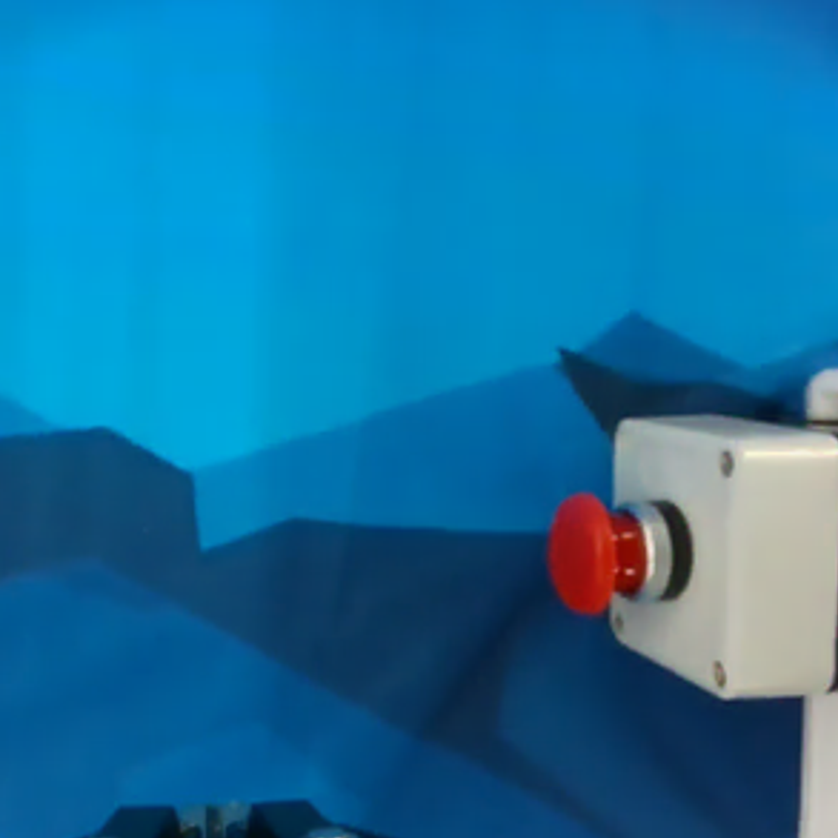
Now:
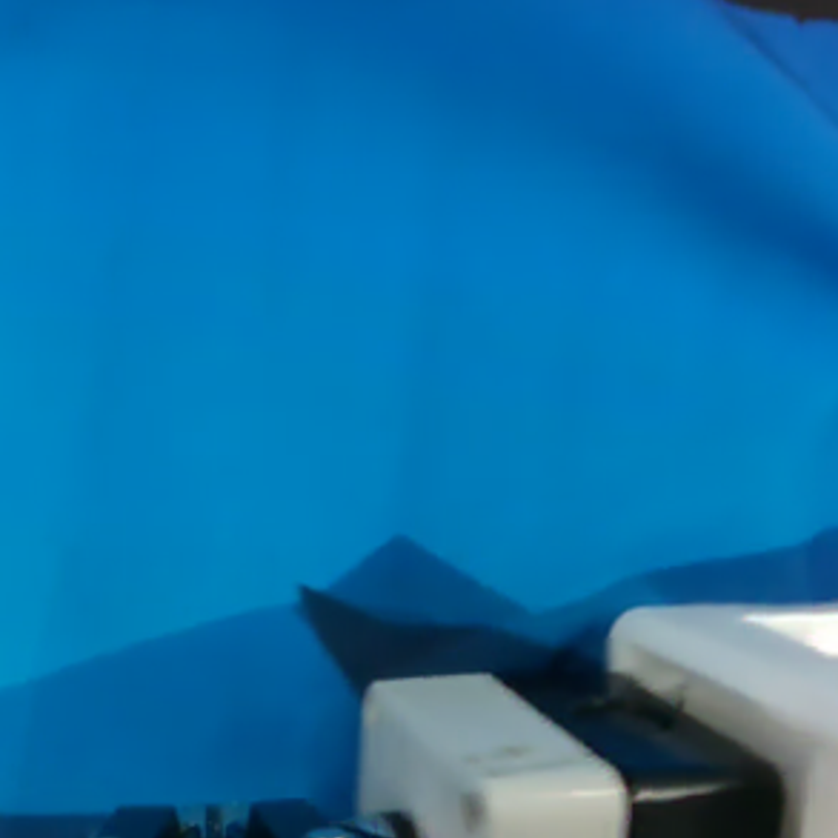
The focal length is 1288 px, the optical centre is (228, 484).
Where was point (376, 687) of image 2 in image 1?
[625, 423]
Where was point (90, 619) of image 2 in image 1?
[402, 373]
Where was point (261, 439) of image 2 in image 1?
[529, 232]
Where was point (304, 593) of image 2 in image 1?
[563, 354]
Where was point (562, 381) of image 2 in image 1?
[761, 185]
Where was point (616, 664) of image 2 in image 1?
[814, 412]
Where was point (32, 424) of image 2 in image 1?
[359, 222]
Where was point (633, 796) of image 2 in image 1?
out of view
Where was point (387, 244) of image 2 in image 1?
[622, 78]
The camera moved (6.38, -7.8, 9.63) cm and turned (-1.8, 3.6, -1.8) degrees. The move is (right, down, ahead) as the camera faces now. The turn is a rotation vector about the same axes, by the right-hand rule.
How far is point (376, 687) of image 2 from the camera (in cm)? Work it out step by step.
Same point in image 1: (625, 423)
Lens distortion: small
With the camera's turn undone = (625, 423) rotated by (1.8, -3.6, 1.8) degrees = (541, 395)
Disparity in y = 395 − 687 = -292 px
Pixels from centre = 395 − 484 = -89 px
Depth = (focal length × move down − pixels from centre × move ahead) / disparity = (1288 × (-7.8) − (-89) × 9.63) / (-292) = (-10046.4 − (-857.07)) / (-292) = -9189.33 / (-292) = 31.5 cm
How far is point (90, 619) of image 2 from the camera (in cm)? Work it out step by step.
Same point in image 1: (402, 373)
Lens distortion: small
With the camera's turn undone = (402, 373) rotated by (1.8, -3.6, 1.8) degrees = (325, 337)
Disparity in y = 337 − 619 = -282 px
Pixels from centre = 337 − 484 = -147 px
Depth = (focal length × move down − pixels from centre × move ahead) / disparity = (1288 × (-7.8) − (-147) × 9.63) / (-282) = (-10046.4 − (-1415.61)) / (-282) = -8630.79 / (-282) = 30.6 cm
